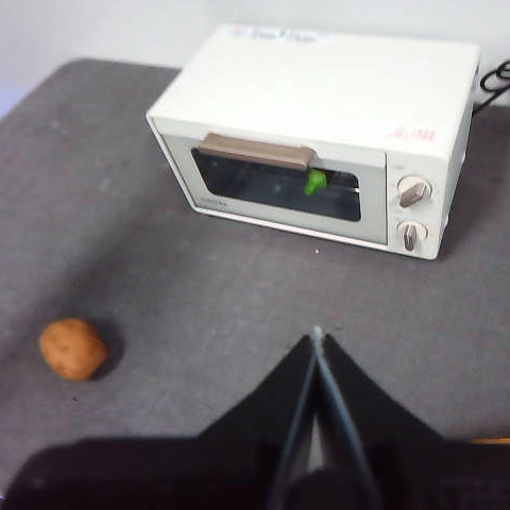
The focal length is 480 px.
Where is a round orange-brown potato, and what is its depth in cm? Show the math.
Position in the image: (72, 350)
Endpoints: (48, 325), (93, 370)
Apparent size = √((93 − 48)² + (370 − 325)²) = 64 px
Physical size ≈ 8.0 cm
Depth = focal length × physical size ÷ apparent size = 480 × 8.0 ÷ 64 = 60.0 cm
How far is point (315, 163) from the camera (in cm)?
54.3
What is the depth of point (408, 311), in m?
0.604
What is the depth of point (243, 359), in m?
0.590
